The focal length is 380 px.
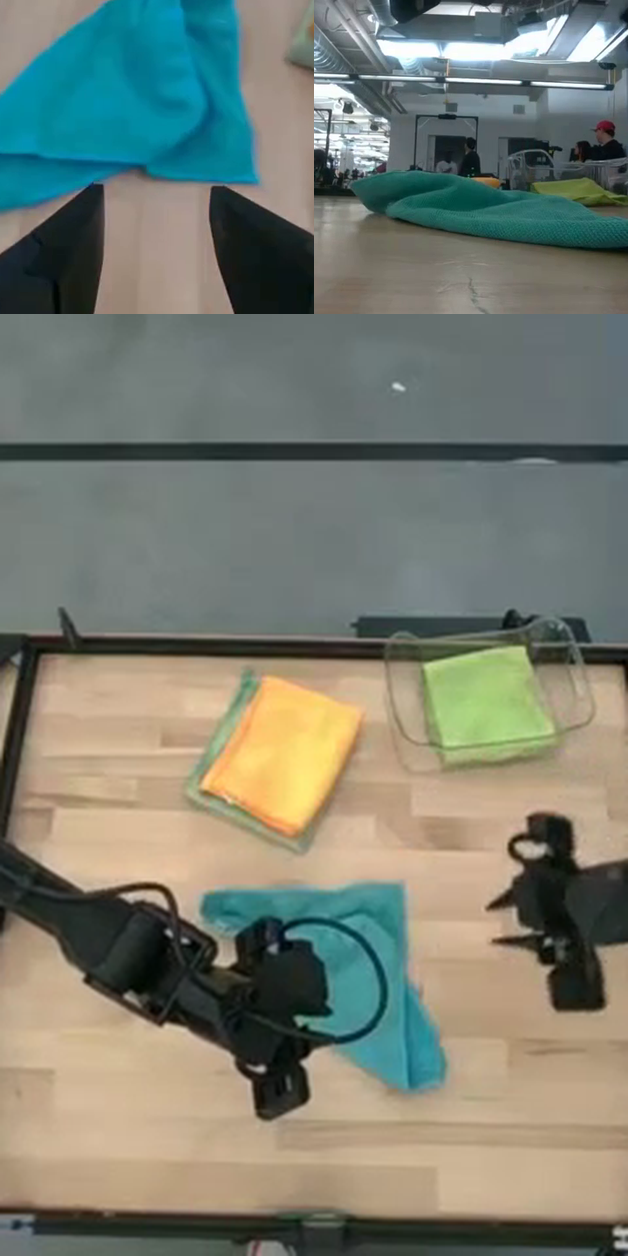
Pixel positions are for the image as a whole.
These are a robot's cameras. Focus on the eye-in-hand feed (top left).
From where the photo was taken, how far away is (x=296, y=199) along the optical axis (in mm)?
325

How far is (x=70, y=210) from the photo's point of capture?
0.088m

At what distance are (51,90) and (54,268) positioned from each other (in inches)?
11.02

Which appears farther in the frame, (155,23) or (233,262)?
(155,23)

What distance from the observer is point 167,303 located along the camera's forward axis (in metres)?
0.286

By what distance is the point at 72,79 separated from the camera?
32.7 cm

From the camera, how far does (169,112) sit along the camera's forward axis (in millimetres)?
314

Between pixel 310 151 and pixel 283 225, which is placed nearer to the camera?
pixel 283 225

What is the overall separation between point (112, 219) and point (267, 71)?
201mm

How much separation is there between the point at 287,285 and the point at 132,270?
233 mm

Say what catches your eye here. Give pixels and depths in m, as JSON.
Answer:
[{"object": "towel", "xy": [120, 105], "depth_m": 0.321}]

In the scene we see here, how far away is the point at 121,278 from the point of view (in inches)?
11.29

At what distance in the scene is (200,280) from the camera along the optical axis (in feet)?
0.964

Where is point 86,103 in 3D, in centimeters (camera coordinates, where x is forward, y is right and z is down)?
(32.2, -6.1, -4.6)

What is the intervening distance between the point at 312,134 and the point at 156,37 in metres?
0.164

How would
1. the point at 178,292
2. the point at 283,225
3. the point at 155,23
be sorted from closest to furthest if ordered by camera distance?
1. the point at 283,225
2. the point at 178,292
3. the point at 155,23

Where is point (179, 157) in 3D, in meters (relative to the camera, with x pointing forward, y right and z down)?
(0.318, 0.018, 0.000)

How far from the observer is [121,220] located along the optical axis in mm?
300
